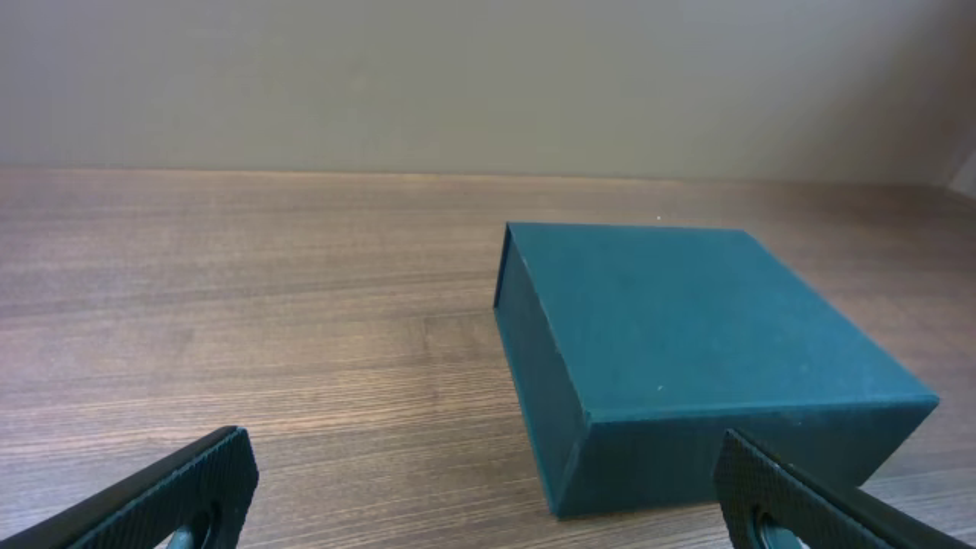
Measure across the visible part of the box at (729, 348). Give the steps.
True span ≈ 21.8 cm
Edges: (510, 373), (864, 334)
Span in pixels = √((864 − 510)² + (373 − 334)²) = 356 px
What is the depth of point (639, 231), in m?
0.376
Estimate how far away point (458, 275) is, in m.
0.443
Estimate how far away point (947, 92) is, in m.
0.754
